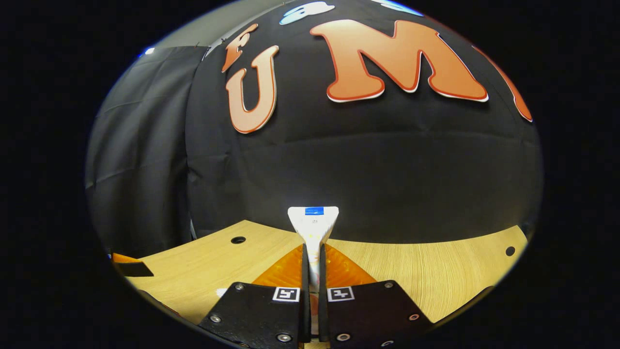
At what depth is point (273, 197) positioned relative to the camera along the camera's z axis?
0.47m

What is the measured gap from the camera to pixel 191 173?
1.811 feet

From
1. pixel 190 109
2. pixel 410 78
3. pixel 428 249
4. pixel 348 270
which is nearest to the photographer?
pixel 348 270

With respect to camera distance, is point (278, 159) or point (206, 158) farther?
point (206, 158)

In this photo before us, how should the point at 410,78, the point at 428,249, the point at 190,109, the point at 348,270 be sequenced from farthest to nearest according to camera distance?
the point at 190,109, the point at 428,249, the point at 410,78, the point at 348,270

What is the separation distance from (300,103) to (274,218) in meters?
0.41

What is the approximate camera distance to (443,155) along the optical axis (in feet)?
0.69

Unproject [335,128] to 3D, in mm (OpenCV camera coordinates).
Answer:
(50, -117, 303)

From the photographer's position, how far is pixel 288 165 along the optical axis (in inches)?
15.72

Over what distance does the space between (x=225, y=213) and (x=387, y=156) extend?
654mm

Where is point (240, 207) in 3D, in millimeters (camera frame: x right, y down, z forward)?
(-306, 141, 605)

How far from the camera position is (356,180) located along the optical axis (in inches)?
12.65

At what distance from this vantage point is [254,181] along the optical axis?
0.50m

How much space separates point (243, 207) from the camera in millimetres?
594

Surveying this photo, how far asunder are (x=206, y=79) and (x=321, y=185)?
79.8 centimetres

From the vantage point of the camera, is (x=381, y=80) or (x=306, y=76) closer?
(x=381, y=80)

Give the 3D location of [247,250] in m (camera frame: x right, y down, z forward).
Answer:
(-0.186, 0.235, 0.377)

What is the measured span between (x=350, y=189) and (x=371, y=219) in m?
0.10

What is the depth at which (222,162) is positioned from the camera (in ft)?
1.83

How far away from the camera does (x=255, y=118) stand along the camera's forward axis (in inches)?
16.16

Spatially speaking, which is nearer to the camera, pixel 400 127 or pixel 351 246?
pixel 400 127

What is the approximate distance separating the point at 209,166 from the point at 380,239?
68.8cm

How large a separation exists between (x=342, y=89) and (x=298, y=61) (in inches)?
6.19
